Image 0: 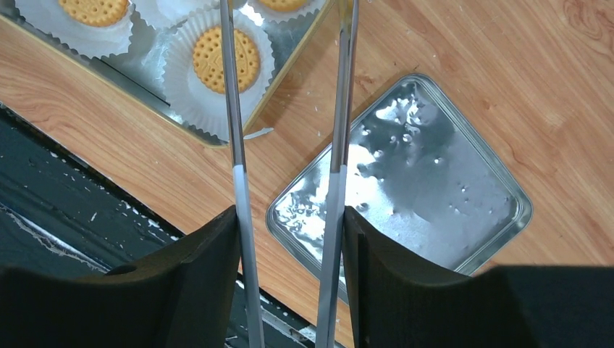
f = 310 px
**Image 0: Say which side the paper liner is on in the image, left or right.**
left

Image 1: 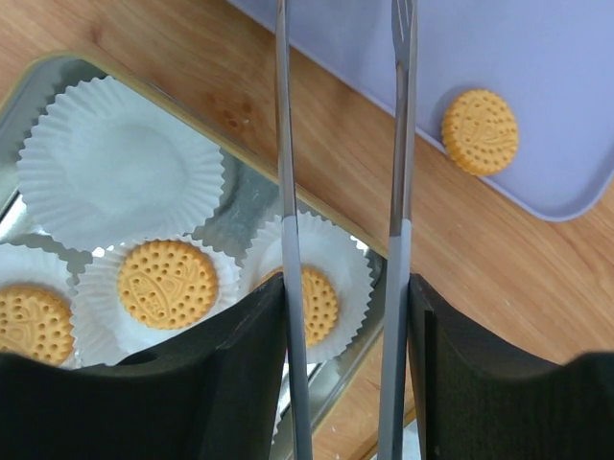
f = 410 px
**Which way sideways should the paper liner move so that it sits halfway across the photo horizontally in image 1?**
right

